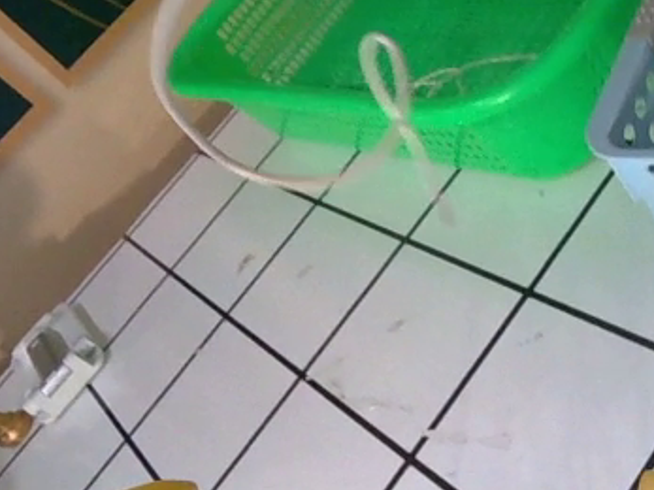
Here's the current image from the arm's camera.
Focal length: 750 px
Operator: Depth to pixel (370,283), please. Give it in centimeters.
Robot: 44.2 cm
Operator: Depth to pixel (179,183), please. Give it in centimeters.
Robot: 67.3 cm
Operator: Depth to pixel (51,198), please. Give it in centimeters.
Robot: 71.2 cm
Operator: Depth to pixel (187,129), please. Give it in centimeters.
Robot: 71.7 cm
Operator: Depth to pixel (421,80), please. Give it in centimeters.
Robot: 52.6 cm
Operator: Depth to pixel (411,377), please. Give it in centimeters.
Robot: 38.1 cm
